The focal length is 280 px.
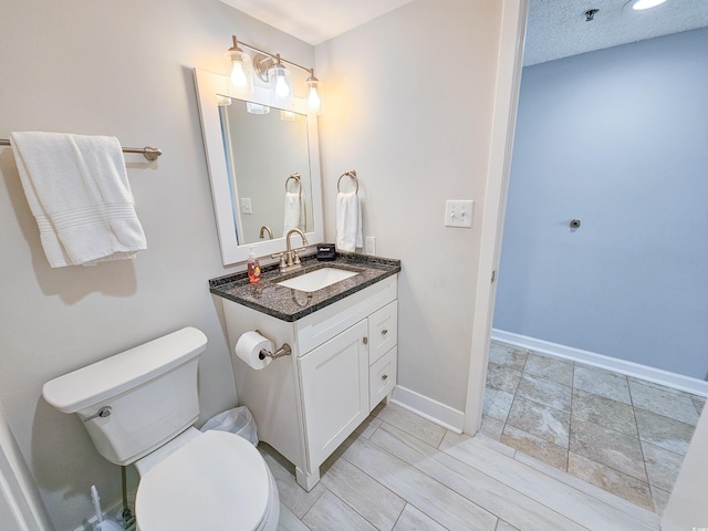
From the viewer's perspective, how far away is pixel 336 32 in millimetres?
1520

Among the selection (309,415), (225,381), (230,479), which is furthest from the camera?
(225,381)

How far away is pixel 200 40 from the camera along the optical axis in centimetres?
120

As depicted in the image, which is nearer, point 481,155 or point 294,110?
point 481,155

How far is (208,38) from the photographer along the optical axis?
4.01 feet

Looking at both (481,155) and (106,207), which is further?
(481,155)

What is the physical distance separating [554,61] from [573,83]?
201mm

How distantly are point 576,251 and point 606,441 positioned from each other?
48.1 inches

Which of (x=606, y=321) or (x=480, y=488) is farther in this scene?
(x=606, y=321)

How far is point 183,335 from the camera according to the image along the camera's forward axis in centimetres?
119

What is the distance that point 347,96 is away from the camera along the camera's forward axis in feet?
5.19

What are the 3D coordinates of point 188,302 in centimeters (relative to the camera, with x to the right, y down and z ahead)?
(-77, 17, 129)

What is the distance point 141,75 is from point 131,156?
31 cm

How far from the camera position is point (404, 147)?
1454mm

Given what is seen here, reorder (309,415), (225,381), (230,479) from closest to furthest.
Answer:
(230,479), (309,415), (225,381)

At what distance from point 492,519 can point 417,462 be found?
1.20 feet

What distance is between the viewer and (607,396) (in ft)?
5.95

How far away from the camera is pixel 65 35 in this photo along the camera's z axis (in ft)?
2.97

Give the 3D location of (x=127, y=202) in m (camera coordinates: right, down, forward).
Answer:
(-0.81, -0.22, 0.99)

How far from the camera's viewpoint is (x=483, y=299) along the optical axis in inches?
53.6

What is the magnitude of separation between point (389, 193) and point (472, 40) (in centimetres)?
73

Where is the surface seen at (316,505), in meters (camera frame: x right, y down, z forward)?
(-0.16, 1.06, 1.23)

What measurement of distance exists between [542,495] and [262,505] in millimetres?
1230
